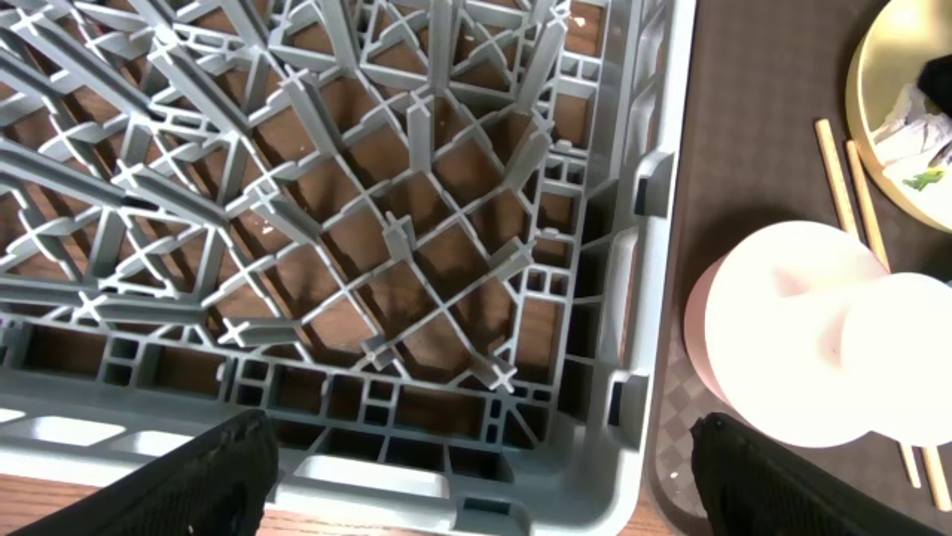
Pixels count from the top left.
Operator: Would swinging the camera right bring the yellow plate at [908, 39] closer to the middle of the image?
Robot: yes
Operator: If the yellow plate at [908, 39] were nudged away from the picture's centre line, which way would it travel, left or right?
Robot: right
